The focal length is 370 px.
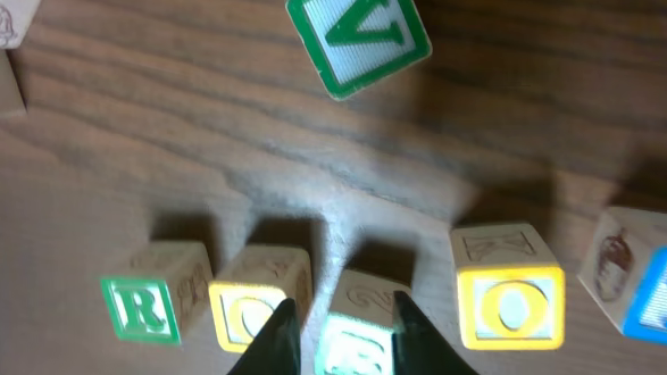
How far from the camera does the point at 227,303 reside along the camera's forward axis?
13.2 cm

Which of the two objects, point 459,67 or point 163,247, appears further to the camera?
point 163,247

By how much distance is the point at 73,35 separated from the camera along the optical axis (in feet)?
0.47

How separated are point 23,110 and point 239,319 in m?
0.13

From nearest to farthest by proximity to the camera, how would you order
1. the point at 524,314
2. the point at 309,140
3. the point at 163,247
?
the point at 524,314 < the point at 309,140 < the point at 163,247

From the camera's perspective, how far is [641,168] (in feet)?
0.39

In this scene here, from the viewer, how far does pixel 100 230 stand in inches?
6.76

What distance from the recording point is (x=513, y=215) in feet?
0.43

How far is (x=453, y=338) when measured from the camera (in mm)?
153

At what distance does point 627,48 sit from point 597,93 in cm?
1.4

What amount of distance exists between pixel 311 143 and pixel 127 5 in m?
0.09

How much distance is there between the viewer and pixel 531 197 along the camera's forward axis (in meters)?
0.13

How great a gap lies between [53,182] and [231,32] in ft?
0.37

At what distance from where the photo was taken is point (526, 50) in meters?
0.12

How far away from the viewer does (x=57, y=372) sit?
213mm

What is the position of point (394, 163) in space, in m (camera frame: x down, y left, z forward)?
(-0.009, -0.022, 0.134)

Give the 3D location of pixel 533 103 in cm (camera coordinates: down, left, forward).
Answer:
(-2.7, -6.5, 11.9)

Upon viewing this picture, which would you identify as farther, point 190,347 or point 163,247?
point 190,347

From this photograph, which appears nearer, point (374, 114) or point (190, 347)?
point (374, 114)

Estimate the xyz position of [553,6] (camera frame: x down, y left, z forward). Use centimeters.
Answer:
(-5.4, -6.6, 11.0)

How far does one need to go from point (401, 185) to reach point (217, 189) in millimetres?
75

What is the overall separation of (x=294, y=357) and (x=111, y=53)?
0.13m

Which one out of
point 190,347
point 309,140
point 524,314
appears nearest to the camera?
point 524,314
